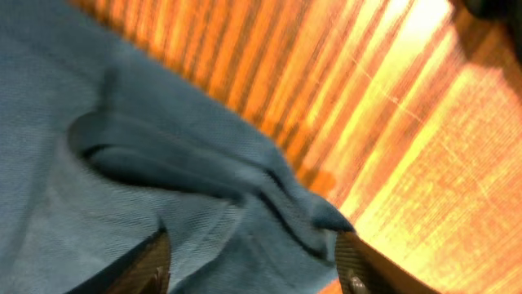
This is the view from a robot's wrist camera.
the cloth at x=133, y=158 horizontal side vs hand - Left
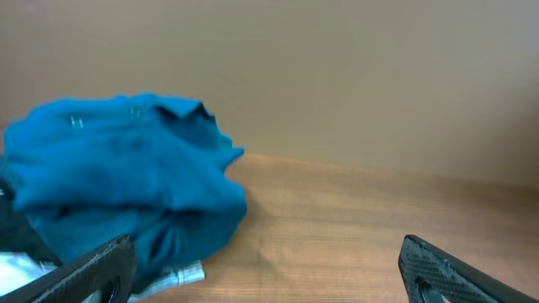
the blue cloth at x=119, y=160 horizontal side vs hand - Left
